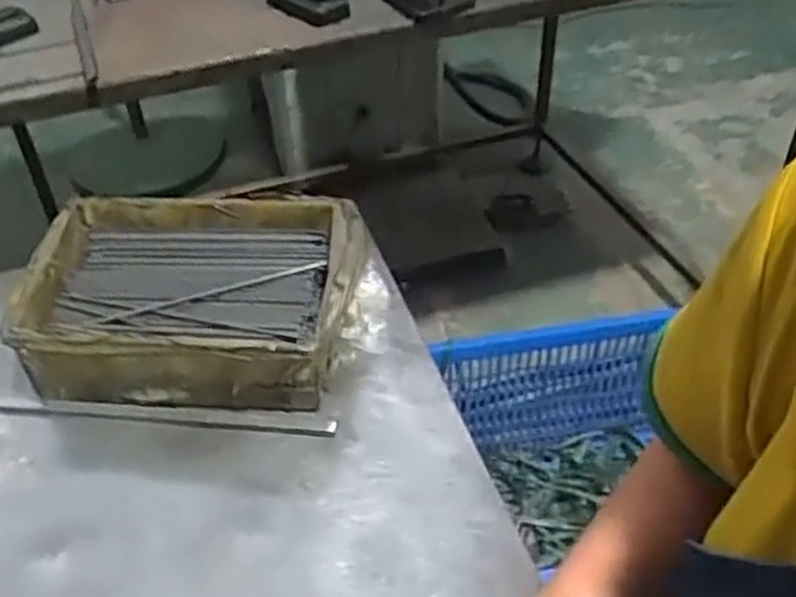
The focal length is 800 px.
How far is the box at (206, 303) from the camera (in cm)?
64.4
